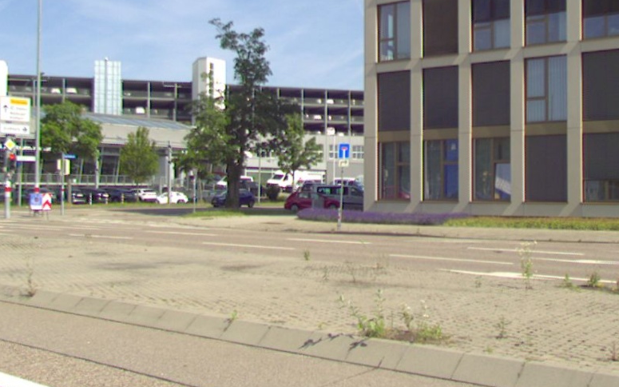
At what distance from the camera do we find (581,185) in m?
34.6

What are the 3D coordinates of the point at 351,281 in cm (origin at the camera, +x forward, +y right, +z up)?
(1039, 56, -111)

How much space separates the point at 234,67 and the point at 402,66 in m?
14.2

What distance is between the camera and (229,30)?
164 ft

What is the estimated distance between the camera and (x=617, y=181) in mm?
33732

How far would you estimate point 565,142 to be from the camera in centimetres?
3517

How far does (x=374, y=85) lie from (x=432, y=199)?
21.7 ft

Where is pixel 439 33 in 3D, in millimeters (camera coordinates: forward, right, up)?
(39072, 6529, 7692)

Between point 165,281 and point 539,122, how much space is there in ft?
94.8

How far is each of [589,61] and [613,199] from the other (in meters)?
6.00

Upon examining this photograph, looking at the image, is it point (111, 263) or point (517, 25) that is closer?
point (111, 263)

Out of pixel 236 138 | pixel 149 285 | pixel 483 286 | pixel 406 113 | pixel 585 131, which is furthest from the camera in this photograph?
pixel 236 138

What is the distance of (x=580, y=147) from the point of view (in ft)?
113

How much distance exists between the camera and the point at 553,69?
35.8 m

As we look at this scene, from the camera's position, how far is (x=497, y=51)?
37225mm

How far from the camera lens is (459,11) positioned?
38.1 m

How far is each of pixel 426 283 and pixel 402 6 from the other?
3276 cm

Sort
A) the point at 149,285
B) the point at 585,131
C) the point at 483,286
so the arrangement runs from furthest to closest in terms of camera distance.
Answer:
the point at 585,131 > the point at 149,285 > the point at 483,286

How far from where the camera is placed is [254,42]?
5048 centimetres

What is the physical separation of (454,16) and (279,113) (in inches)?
621

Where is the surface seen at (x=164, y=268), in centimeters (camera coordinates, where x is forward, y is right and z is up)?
(1245, -221, -112)

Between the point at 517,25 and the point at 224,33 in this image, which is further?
the point at 224,33

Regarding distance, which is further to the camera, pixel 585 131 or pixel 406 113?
pixel 406 113
